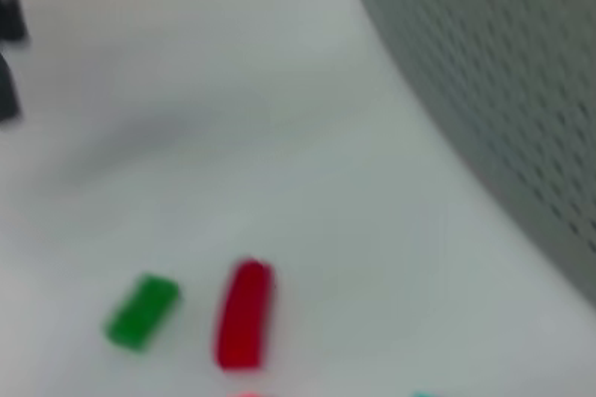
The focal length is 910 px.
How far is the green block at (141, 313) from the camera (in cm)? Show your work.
True size ~ 3.3 cm
Endpoints: (118, 345), (167, 280)
Size in pixels = sqrt((167 - 118)**2 + (345 - 280)**2) = 81 px
Depth = focal length * true size / size in pixels = 910 * 3.3 / 81 = 37.1 cm
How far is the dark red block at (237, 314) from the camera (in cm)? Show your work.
True size ~ 1.8 cm
Endpoints: (221, 312), (267, 318)
Size in pixels = sqrt((267 - 221)**2 + (318 - 312)**2) = 46 px
Depth = focal length * true size / size in pixels = 910 * 1.8 / 46 = 35.6 cm
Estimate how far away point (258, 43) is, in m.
0.483
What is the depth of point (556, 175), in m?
0.298
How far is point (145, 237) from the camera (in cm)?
40.2
